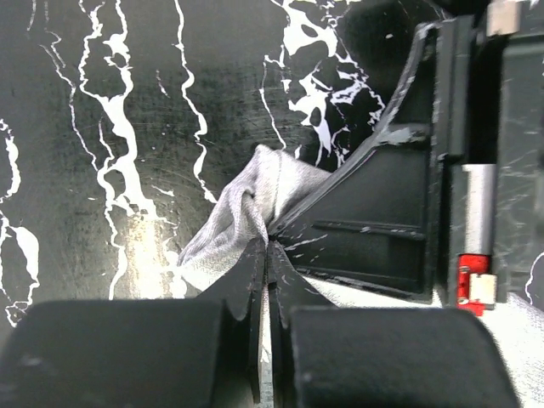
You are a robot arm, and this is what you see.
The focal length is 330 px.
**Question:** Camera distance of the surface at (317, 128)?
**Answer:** The depth is 0.174 metres.

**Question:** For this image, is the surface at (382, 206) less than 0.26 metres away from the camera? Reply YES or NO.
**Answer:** YES.

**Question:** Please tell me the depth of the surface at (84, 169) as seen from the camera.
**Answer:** I'd say 0.162 metres.

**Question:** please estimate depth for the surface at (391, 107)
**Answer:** Estimated at 0.121 metres.

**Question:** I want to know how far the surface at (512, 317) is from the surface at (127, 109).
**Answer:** About 0.231 metres.

